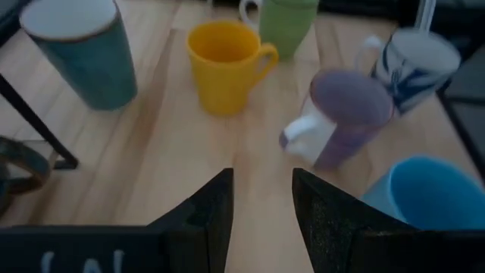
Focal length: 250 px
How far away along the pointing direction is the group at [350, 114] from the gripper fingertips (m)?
0.197 meters

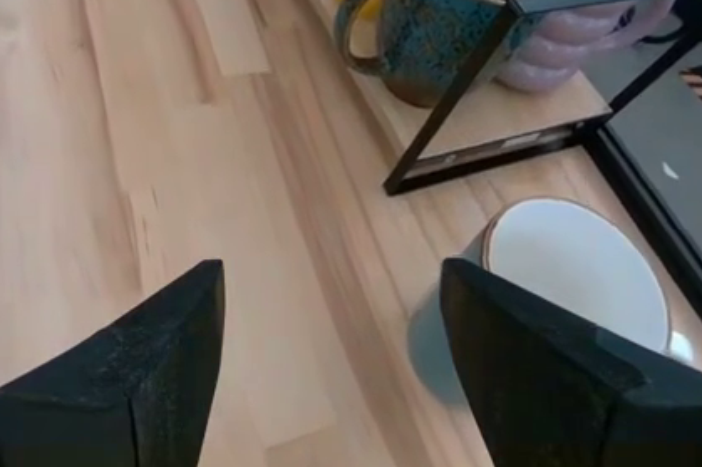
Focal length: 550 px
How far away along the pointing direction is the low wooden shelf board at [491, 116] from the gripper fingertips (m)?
0.304 meters

